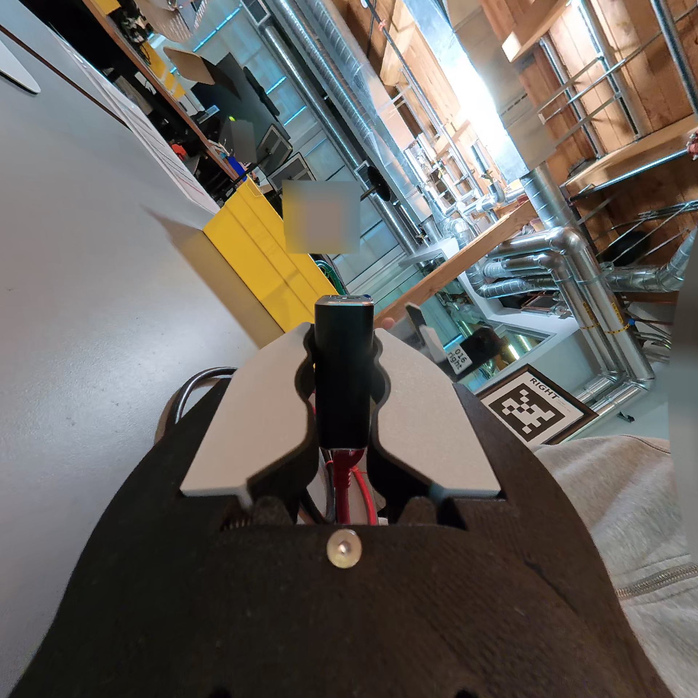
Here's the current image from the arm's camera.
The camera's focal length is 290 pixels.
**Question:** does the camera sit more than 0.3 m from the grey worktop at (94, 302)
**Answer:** no

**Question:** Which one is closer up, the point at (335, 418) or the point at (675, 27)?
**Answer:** the point at (335, 418)

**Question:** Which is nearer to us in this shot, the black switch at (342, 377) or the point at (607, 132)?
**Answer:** the black switch at (342, 377)

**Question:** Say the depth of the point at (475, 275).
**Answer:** 4.111 m

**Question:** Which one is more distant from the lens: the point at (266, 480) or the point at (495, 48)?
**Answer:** the point at (495, 48)

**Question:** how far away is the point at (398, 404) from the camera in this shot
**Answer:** 0.084 m

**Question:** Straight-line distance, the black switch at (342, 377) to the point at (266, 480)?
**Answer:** 0.051 m

